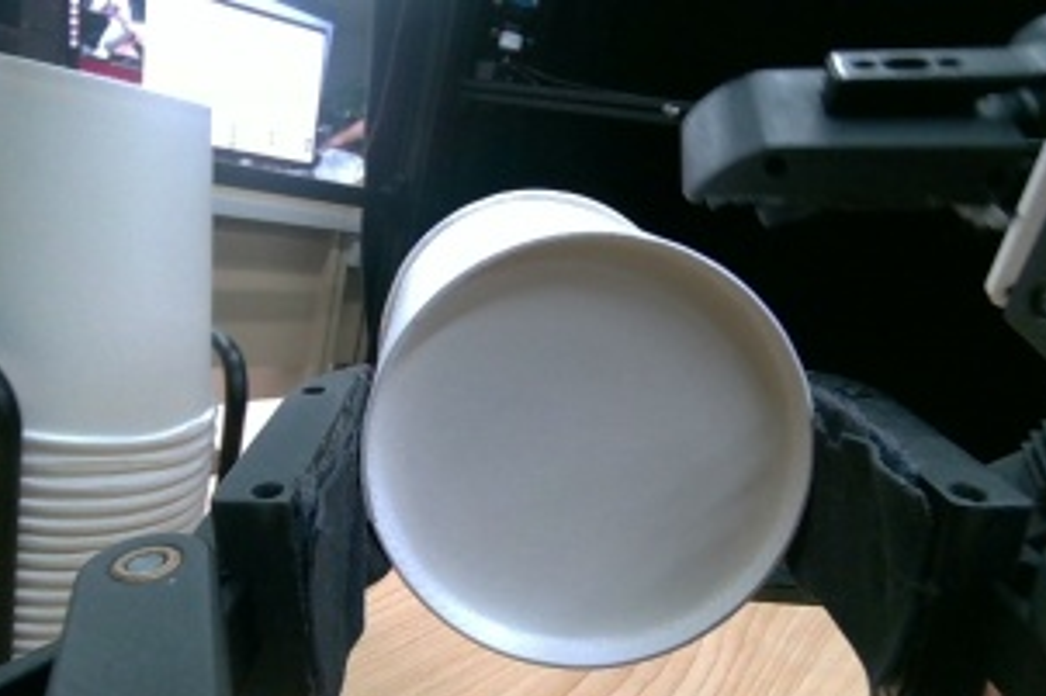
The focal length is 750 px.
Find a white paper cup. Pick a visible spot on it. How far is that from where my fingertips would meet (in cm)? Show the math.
Where the fingertips would meet: pixel (569, 429), depth ≈ 11.2 cm
White paper cup: pixel (590, 434), depth ≈ 9.6 cm
Forward = object depth - fingertip depth = 9.6 - 11.2 = -1.6 cm
Right of the fingertips ≈ 0.1 cm
Down from the fingertips ≈ 0.0 cm
Straight-line distance = √(forward² + right² + down²) = √((-1.6)² + 0.1² + 0.0²) = 1.6 cm
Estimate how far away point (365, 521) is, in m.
0.098
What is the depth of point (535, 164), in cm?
133.7
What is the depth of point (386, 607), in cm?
35.1
